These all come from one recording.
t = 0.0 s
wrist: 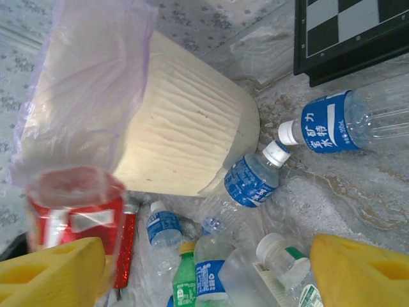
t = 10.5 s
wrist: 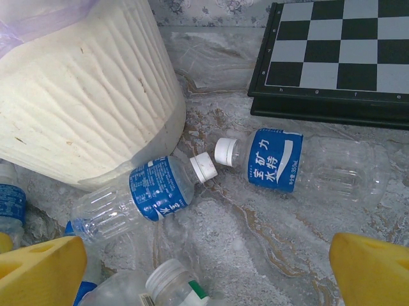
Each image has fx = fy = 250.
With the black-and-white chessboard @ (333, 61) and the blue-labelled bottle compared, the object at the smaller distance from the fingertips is the blue-labelled bottle.
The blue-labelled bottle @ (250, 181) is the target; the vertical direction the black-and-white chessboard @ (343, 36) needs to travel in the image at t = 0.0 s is down.
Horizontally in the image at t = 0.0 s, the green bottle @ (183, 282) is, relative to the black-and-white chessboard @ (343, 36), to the left.
